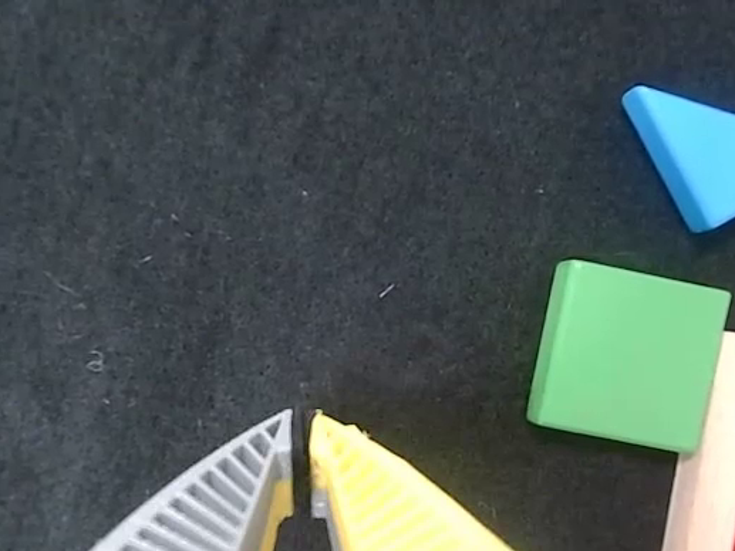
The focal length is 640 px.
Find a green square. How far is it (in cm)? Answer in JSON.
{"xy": [629, 347], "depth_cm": 13.6}
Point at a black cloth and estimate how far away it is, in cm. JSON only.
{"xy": [189, 220], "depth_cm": 14.2}
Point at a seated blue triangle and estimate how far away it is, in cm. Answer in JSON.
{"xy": [724, 162], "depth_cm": 13.8}
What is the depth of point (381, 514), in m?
0.102
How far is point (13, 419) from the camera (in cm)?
14.1
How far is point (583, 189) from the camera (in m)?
0.144
